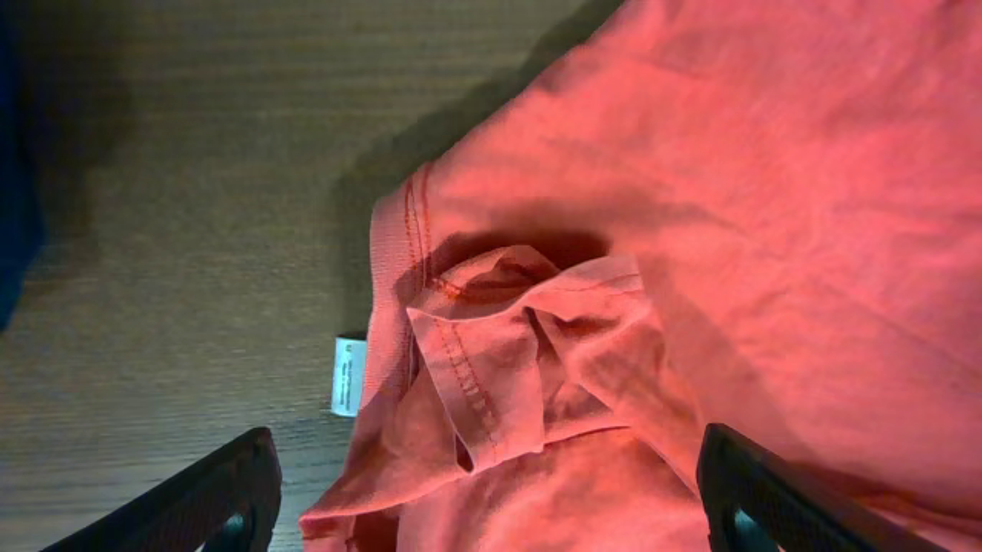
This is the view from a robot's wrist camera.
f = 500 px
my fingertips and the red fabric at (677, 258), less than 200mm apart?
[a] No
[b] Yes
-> b
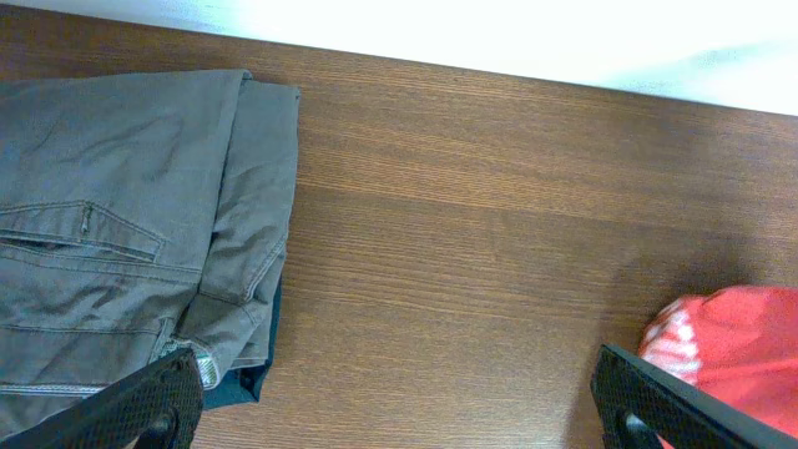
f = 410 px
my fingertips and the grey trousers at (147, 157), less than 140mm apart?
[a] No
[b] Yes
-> a
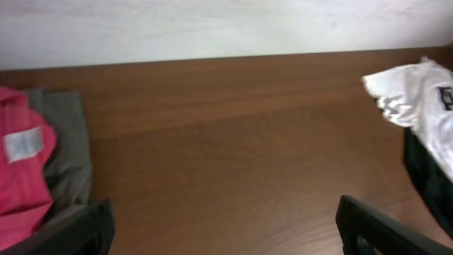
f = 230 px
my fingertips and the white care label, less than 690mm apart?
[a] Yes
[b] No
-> a
